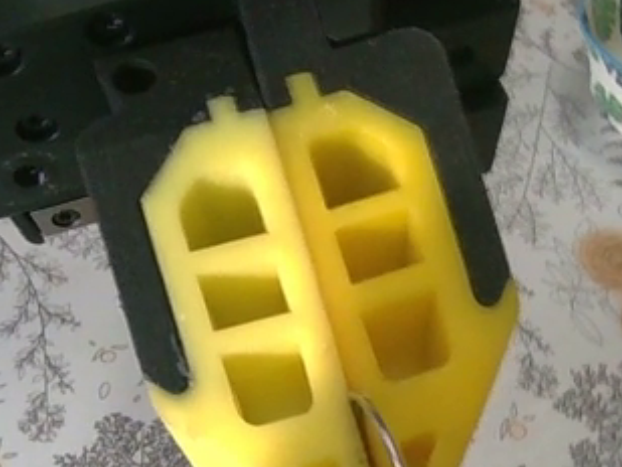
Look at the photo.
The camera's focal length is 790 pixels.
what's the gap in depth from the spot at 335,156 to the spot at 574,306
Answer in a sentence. Taking the spot at 335,156 as the reference, the spot at 574,306 is farther away by 24.7 cm.
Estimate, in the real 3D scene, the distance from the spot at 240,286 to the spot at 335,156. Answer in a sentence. The spot at 240,286 and the spot at 335,156 are 2.3 cm apart.
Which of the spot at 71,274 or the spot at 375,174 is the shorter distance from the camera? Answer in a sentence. Between the spot at 375,174 and the spot at 71,274, the nearer to the camera turns out to be the spot at 375,174.
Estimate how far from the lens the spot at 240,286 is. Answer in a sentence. Measured from the camera, the spot at 240,286 is 10.4 cm away.
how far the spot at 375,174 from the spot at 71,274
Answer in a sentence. The vector from the spot at 375,174 to the spot at 71,274 has a length of 26.4 cm.
